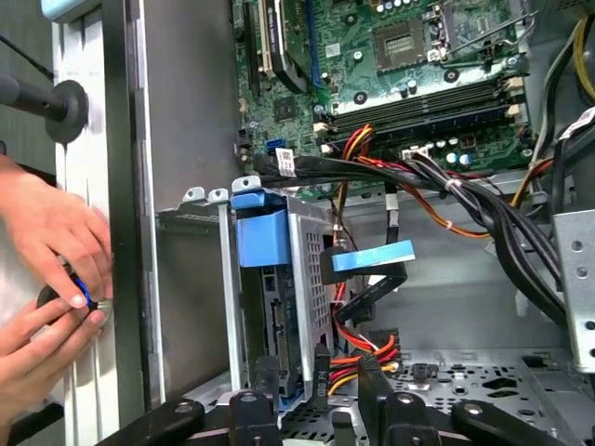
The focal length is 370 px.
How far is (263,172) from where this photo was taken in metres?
0.285

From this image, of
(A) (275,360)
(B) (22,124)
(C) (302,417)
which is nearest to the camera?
(A) (275,360)

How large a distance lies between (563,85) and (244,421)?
1.026ft

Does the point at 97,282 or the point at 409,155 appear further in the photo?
the point at 97,282

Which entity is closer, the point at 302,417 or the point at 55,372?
the point at 302,417

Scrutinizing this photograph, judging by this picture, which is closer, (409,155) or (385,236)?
(409,155)

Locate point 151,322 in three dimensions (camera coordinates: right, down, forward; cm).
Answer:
(-8.0, 5.3, 20.3)

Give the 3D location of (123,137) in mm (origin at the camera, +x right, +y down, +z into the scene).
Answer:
(-99, -52, 210)

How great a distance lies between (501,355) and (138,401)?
25.8 cm

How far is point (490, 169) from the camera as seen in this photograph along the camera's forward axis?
28.4 centimetres

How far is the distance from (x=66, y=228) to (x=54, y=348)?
129 millimetres

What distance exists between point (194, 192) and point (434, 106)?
0.203 m

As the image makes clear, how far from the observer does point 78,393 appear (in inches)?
17.62

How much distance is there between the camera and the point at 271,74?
348 millimetres

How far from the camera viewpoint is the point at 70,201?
43.4 centimetres

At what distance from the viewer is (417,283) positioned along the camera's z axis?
311 mm

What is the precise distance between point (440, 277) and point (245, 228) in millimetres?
188

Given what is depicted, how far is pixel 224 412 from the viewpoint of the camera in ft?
0.351

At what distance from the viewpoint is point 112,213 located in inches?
8.22

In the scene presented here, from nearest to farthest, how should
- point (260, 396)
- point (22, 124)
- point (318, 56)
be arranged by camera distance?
1. point (260, 396)
2. point (318, 56)
3. point (22, 124)

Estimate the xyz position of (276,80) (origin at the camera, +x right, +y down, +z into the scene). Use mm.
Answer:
(-18, -140, 352)

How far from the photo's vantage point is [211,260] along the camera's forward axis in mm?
297

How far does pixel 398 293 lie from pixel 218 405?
0.234 metres
